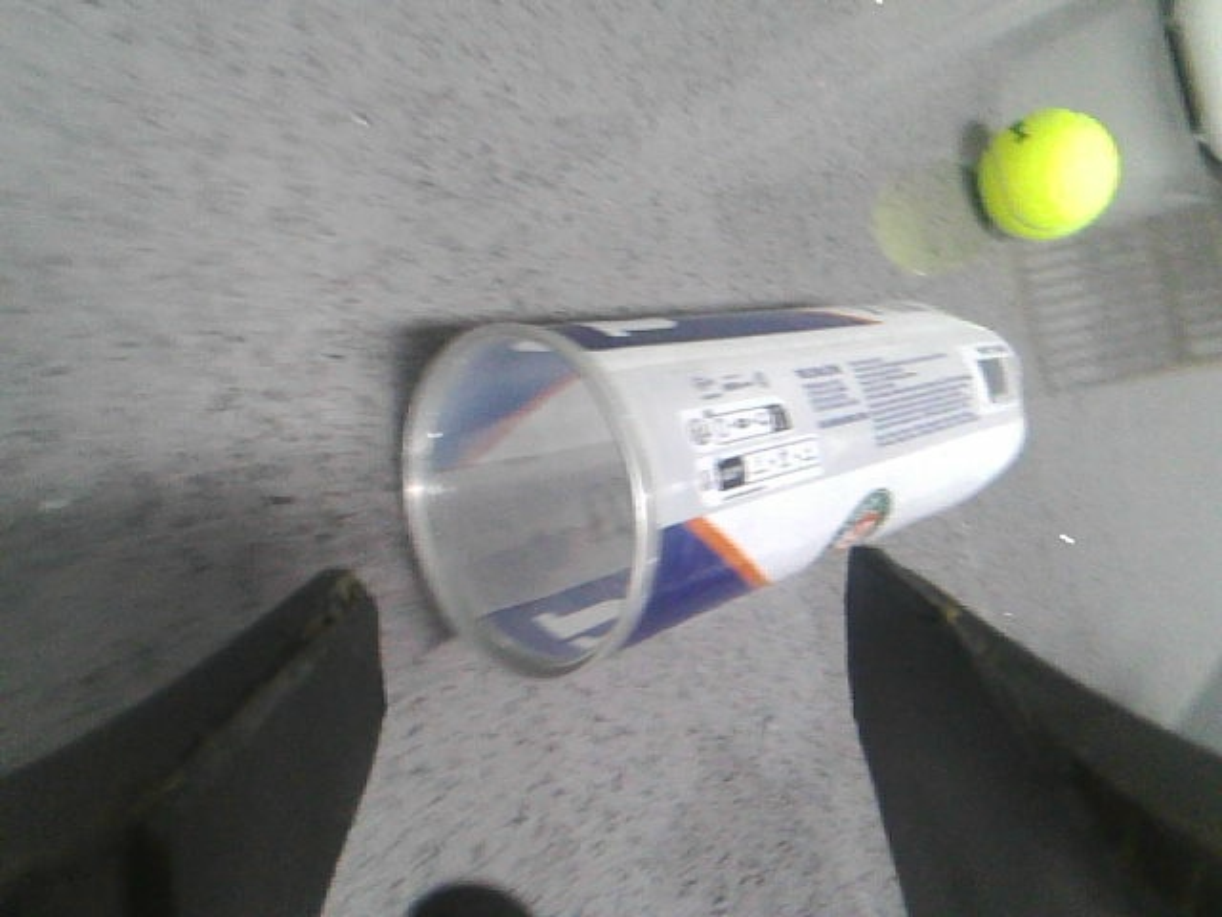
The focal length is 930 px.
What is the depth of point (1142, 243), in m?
0.694
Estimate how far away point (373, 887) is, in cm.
19.8
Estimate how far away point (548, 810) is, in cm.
23.3
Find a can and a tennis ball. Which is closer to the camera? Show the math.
Can: at (829, 430), depth ≈ 22.2 cm
Tennis ball: at (1051, 170), depth ≈ 46.6 cm
Depths: 22.2 < 46.6
Answer: can
